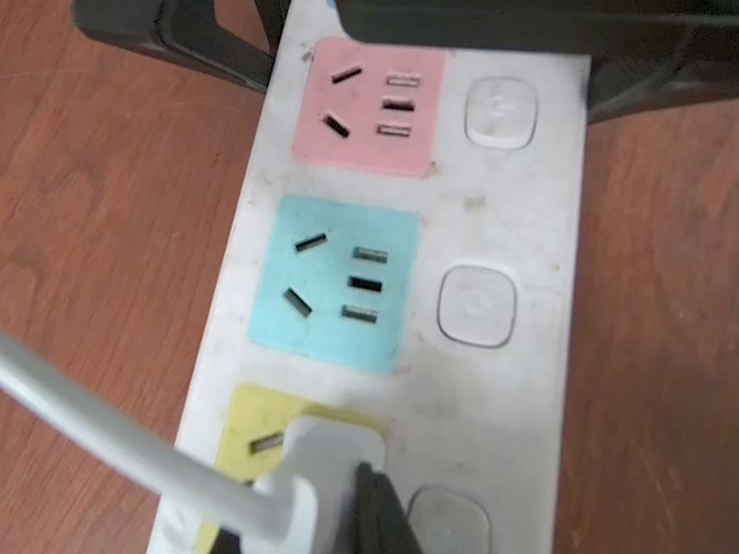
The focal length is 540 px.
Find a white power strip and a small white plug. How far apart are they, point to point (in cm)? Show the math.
White power strip: pixel (466, 405), depth ≈ 10.5 cm
Small white plug: pixel (328, 524), depth ≈ 7.5 cm
Difference across the image ≈ 2.8 cm
Depth difference = 10.5 − 7.5 = 3.0 cm
Straight-line distance = √(difference across the image² + depth difference²) = √(2.8² + 3.0²) = 4.1 cm
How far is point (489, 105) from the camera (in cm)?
12.2
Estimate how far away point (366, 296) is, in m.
0.115
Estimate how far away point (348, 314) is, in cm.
11.5
